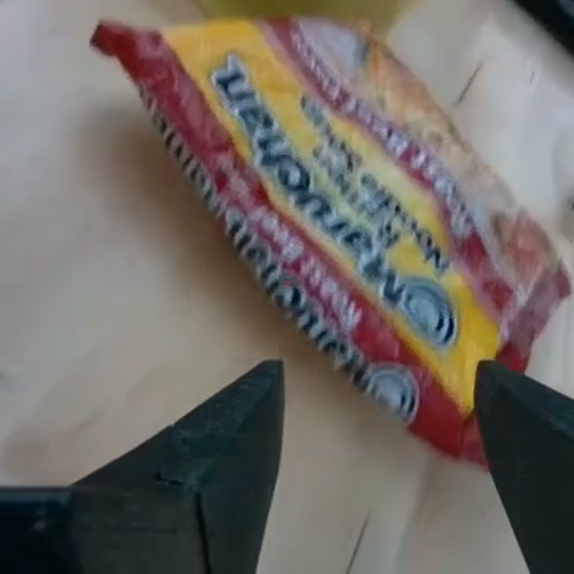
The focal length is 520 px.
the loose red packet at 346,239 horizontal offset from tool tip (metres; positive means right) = -0.007
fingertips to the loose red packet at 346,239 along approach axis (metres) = 0.037
